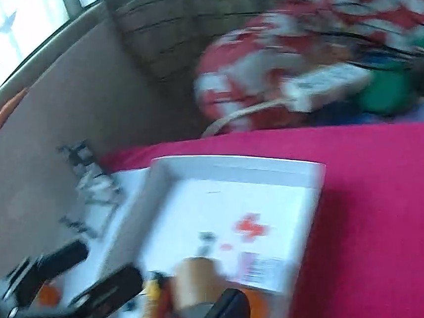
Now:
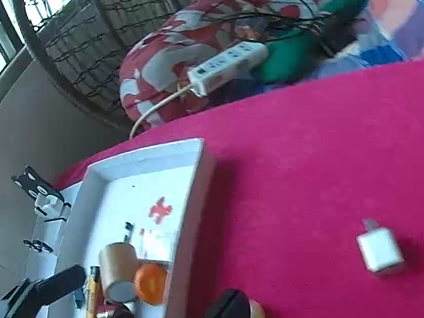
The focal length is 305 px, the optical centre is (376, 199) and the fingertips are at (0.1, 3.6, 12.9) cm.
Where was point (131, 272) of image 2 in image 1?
[216, 293]
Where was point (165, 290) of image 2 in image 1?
out of view
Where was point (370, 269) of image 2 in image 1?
out of view
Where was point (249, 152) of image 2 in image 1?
[362, 186]
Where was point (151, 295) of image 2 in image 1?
out of view
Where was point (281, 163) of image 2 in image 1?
[399, 204]
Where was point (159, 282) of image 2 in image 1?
[260, 313]
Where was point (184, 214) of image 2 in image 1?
[294, 241]
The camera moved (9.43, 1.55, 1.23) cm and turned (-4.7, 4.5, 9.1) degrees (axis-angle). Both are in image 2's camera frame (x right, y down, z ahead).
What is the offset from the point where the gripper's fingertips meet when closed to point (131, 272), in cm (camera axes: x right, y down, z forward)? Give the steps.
Same point in image 1: (216, 293)
Lens distortion: too large to triangulate
Estimated depth ≈ 22.1 cm
Right of the camera ≈ -24.0 cm
Down from the camera ≈ 7.2 cm
From the fingertips = (right, down, depth) - fingertips = (-24.0, 7.2, 22.1) - (0.1, 3.6, 12.9) = (-24.1, 3.6, 9.2) cm
Would the fingertips close on that exact spot? no
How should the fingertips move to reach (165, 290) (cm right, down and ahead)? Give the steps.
Same point in image 1: out of view, so can't triangulate
Estimated depth ≈ 20.6 cm
Right of the camera ≈ -17.9 cm
Down from the camera ≈ 7.7 cm
From the fingertips = (right, down, depth) - fingertips = (-17.9, 7.7, 20.6) - (0.1, 3.6, 12.9) = (-18.0, 4.1, 7.7) cm
Would the fingertips close on that exact spot? no
